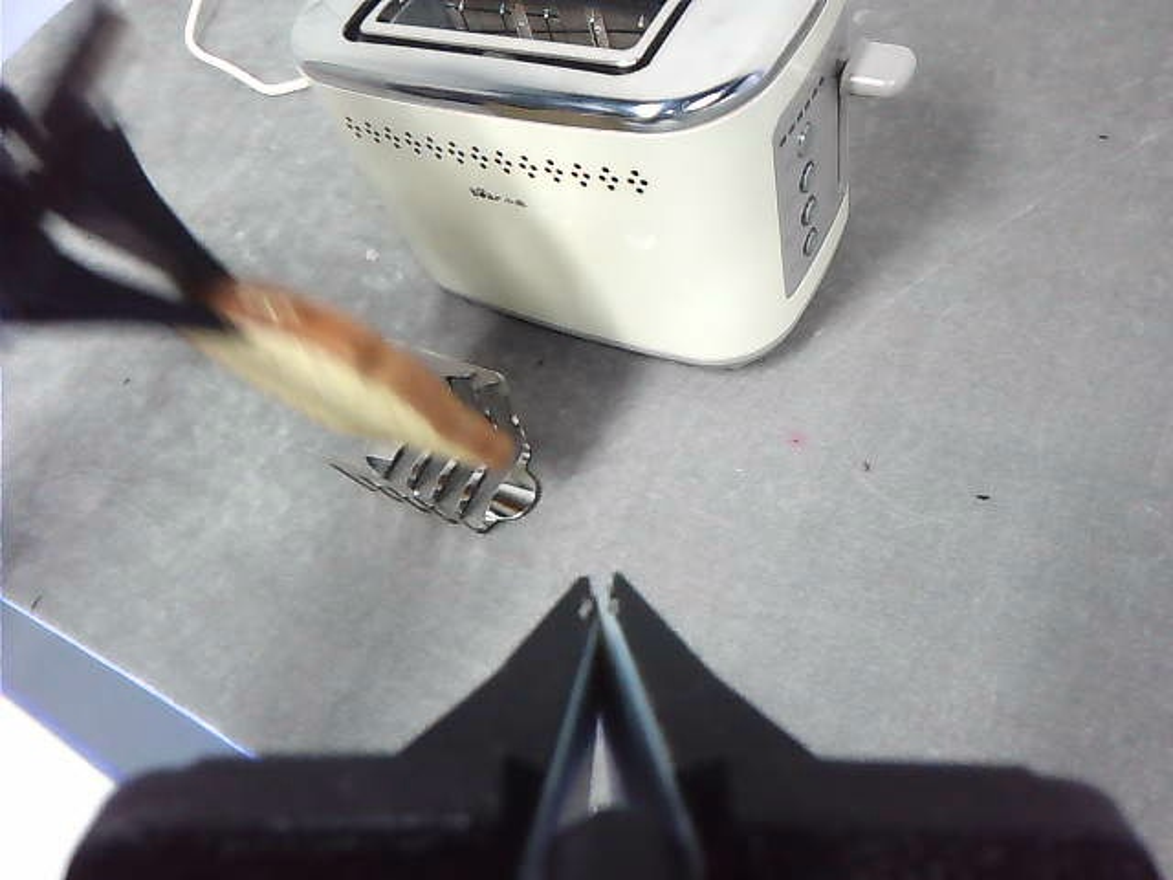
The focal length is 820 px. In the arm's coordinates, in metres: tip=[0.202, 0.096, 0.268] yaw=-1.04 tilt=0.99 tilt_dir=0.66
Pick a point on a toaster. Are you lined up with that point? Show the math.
Toaster: at (603, 164)
Where the gripper would land if it went straight down: (725, 874)
Error right in the image ≈ -0.020 m
Error up in the image ≈ 0.241 m
Image right, in the arm's axes = (cos(yaw), sin(yaw)) = (cos(-1.04), sin(-1.04)) = (0.506, -0.862)
Image up, in the arm's axes = (-sin(yaw), cos(yaw)) = (0.862, 0.506)
Move = error right × image right + error up × image up = -0.020 × (0.506, -0.862) + 0.241 × (0.862, 0.506) = (0.198, 0.139) m
Goal = tip + move = (0.202, 0.096) + (0.198, 0.139) = (0.400, 0.235) m
Distance to move = √(0.198² + 0.139²) = 0.242 m
Lined up (within 0.02 m)? 0.242 ≥ 0.02, so no
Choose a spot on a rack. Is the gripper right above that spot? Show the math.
Rack: at (449, 481)
Where the gripper would land if it went straight down: (725, 874)
Error right in the image ≈ -0.140 m
Error up in the image ≈ 0.200 m
Image right, in the arm's axes = (cos(yaw), sin(yaw)) = (cos(-1.04), sin(-1.04)) = (0.506, -0.862)
Image up, in the arm's axes = (-sin(yaw), cos(yaw)) = (0.862, 0.506)
Move = error right × image right + error up × image up = -0.140 × (0.506, -0.862) + 0.200 × (0.862, 0.506) = (0.102, 0.222) m
Goal = tip + move = (0.202, 0.096) + (0.102, 0.222) = (0.304, 0.318) m
Distance to move = √(0.102² + 0.222²) = 0.244 m
Lined up (within 0.02 m)? 0.244 ≥ 0.02, so no
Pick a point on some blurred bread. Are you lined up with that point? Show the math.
Blurred bread: at (349, 376)
Where the gripper would land if it went straight down: (725, 874)
Error right in the image ≈ -0.123 m
Error up in the image ≈ 0.157 m
Image right, in the arm's axes = (cos(yaw), sin(yaw)) = (cos(-1.04), sin(-1.04)) = (0.506, -0.862)
Image up, in the arm's axes = (-sin(yaw), cos(yaw)) = (0.862, 0.506)
Move = error right × image right + error up × image up = -0.123 × (0.506, -0.862) + 0.157 × (0.862, 0.506) = (0.073, 0.185) m
Goal = tip + move = (0.202, 0.096) + (0.073, 0.185) = (0.275, 0.281) m
Distance to move = √(0.073² + 0.185²) = 0.199 m
Lined up (within 0.02 m)? 0.199 ≥ 0.02, so no
